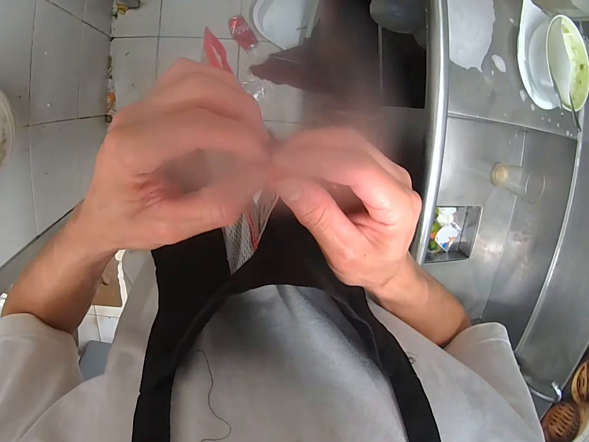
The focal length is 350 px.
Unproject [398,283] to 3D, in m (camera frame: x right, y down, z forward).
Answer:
(0.080, 0.048, 0.252)

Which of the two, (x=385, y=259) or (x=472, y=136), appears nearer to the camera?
(x=385, y=259)

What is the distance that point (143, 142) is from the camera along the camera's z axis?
0.150 meters

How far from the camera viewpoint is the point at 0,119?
286mm

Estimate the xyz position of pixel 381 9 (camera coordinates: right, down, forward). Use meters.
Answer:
(0.250, -0.534, 0.757)

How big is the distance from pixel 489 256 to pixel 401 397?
912mm

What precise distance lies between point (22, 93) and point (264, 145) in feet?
2.176

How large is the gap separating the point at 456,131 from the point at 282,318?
2.422ft

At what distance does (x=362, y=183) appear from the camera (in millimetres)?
181

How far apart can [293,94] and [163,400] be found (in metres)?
1.198

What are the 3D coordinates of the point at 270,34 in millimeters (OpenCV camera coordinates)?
(-70, -673, 1118)

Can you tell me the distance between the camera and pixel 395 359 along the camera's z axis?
22.3 centimetres

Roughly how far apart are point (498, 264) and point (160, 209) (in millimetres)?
1067

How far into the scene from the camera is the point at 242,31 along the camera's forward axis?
109.8 cm

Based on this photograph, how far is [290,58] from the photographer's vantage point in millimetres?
1154

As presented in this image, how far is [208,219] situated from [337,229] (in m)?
0.073

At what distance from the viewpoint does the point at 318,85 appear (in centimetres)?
112.4

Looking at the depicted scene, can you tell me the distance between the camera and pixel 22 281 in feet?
0.775

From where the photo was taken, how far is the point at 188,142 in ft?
0.514
